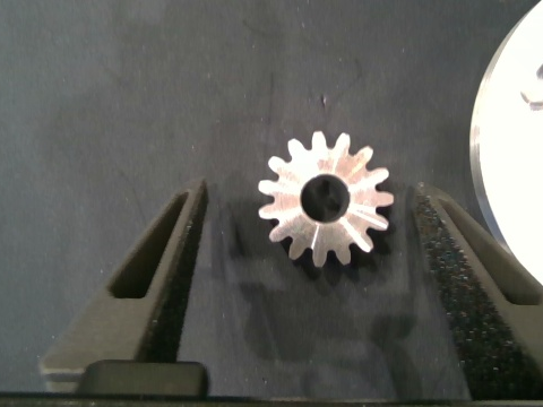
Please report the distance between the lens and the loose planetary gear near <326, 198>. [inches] I'd estimate 5.3 inches.
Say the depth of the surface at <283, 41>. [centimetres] The camera is 13.8 centimetres from the surface at <283, 41>.
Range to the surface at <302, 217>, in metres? Close to 0.118 metres.
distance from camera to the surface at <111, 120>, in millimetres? Roughly 141 millimetres from the viewpoint.
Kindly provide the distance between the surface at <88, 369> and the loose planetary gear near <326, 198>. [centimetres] The distance is about 9.3 centimetres.
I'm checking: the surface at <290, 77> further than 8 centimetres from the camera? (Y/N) Y
